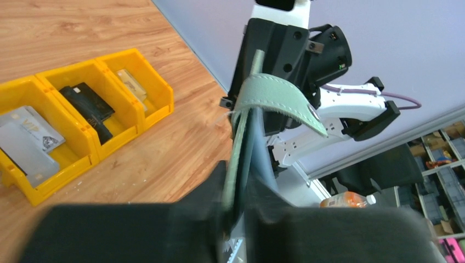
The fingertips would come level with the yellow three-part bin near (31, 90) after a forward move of 0.228 meters.
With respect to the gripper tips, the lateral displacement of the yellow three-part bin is 0.358 meters to the left.
